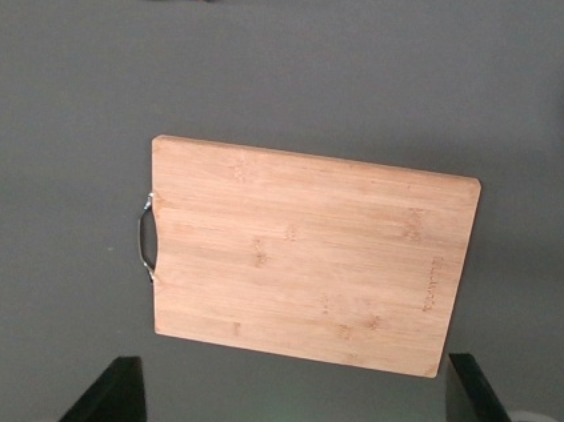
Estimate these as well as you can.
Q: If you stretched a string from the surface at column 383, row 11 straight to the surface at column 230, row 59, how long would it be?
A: 152 mm
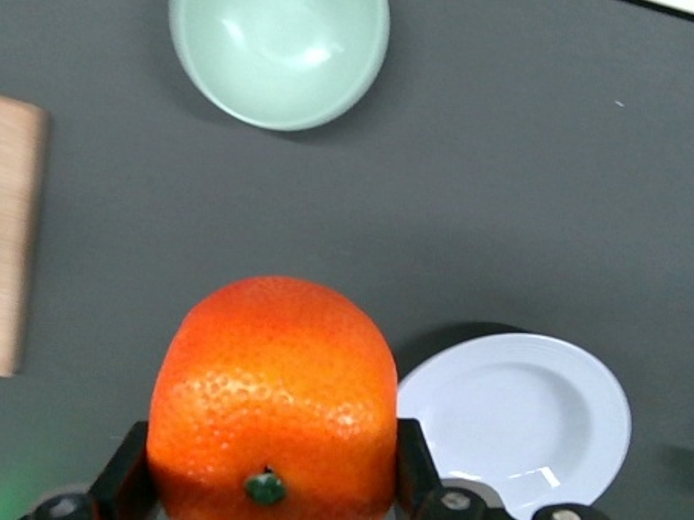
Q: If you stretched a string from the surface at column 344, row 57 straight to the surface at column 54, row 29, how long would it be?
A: 214 mm
